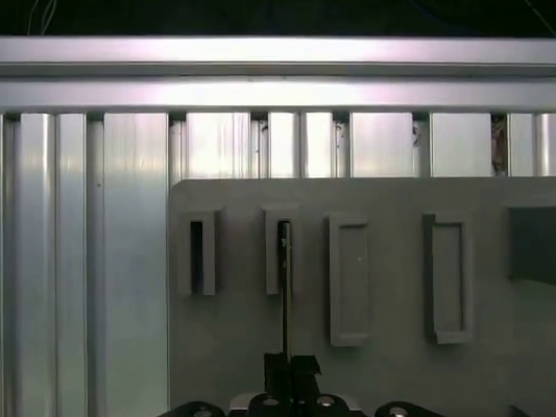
estimated depth of pixel (520,47): 8 inches.
distance camera to pixel (143,335): 8 inches.
which nearer pixel (293,27) vs pixel (457,254): Pixel (457,254).
depth to pixel (191,415): 4 inches.
pixel (240,55) depth estimate: 8 inches.
depth to pixel (282,135): 8 inches.
